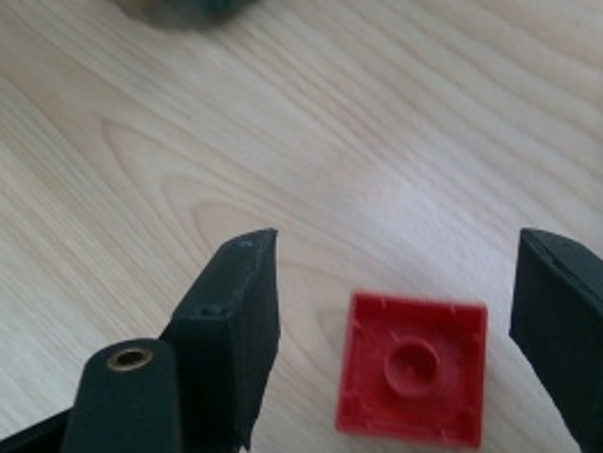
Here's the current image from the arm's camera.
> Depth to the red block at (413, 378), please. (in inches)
Somewhere near 4.7 in.
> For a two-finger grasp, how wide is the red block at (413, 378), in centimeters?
I'd put it at 3.2 cm.
